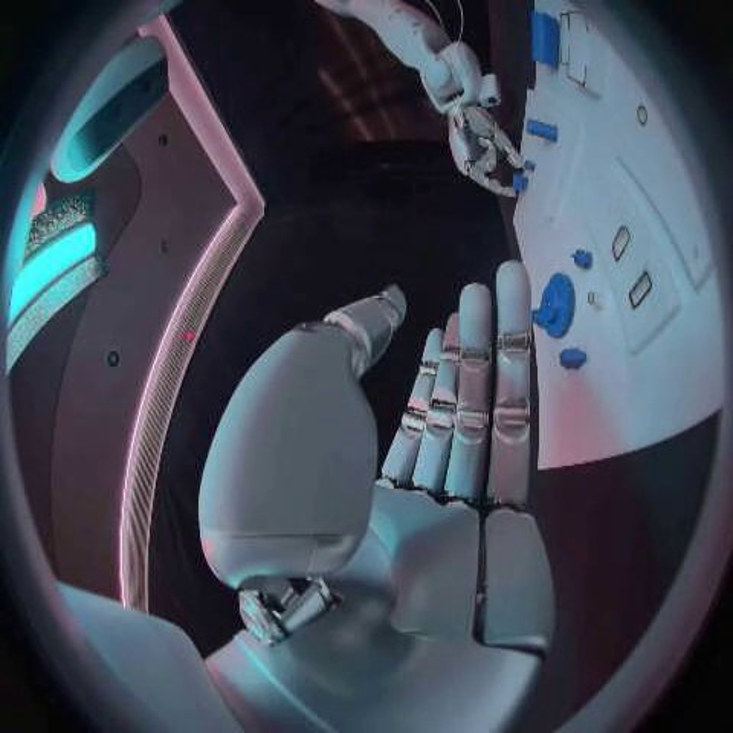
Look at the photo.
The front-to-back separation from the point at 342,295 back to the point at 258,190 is 0.54 m.
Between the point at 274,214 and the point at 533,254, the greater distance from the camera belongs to the point at 274,214.
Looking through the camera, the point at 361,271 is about 0.88 m away.
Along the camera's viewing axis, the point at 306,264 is 1.00 m out.
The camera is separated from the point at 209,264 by 1.11 m.
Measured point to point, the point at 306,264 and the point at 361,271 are 0.33 m apart.
